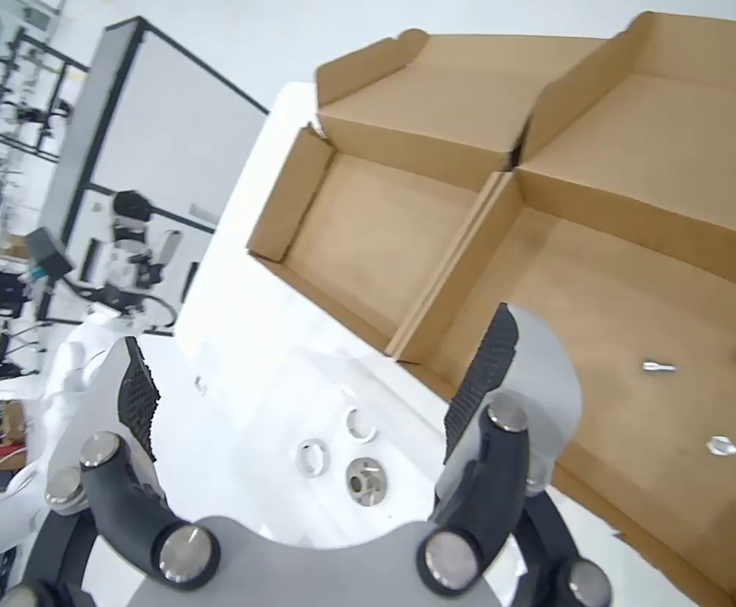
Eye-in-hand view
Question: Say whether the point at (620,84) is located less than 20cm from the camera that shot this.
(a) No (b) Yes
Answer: a

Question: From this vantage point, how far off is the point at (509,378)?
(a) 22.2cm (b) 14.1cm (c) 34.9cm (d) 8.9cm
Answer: d

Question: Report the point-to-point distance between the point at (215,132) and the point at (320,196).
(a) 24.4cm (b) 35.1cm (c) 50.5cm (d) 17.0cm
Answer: c

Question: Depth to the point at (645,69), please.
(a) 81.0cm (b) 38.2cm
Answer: b

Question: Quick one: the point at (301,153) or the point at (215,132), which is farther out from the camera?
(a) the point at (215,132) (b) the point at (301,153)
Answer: a

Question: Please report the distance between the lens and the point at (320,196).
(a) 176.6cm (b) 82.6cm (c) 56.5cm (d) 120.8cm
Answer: c

